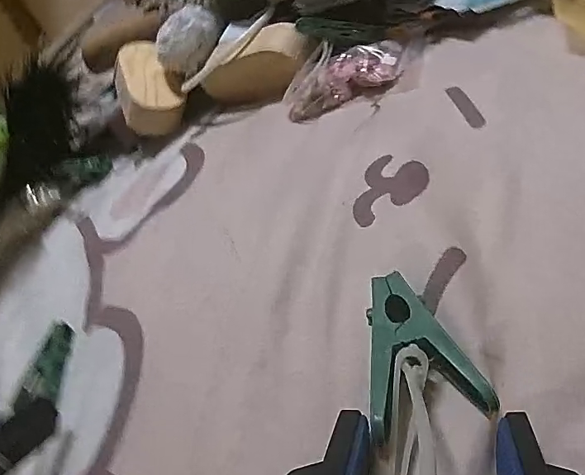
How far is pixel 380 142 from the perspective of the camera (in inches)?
8.55

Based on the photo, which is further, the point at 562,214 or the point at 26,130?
the point at 26,130

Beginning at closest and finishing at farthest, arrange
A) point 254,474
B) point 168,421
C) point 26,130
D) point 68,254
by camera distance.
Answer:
point 254,474 → point 168,421 → point 68,254 → point 26,130

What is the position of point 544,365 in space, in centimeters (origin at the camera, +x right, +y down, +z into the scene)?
(6.3, 3.2, 11.4)

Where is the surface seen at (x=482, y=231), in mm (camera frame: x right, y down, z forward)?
(60, -2, 154)

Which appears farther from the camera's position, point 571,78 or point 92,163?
point 92,163

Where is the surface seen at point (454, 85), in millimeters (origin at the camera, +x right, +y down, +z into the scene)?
(72, -73, 224)

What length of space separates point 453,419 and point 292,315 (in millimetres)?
68

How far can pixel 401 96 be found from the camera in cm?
23.9

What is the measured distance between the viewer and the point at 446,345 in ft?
0.42

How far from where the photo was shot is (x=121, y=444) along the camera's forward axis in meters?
0.17

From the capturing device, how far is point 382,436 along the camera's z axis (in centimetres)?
12.0

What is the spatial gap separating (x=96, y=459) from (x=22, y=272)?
0.702ft

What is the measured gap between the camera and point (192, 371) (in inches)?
6.95

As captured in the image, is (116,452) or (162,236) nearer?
(116,452)

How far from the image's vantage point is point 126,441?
0.17 meters

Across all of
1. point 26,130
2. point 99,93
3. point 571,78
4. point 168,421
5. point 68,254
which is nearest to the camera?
point 168,421

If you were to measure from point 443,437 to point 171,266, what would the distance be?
0.505ft

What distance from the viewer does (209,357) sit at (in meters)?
0.18

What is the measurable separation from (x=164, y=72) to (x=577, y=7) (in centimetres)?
27.4

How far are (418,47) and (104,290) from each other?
0.695 ft

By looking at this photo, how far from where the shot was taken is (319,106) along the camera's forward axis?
267 mm

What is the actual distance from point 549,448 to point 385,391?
45 mm
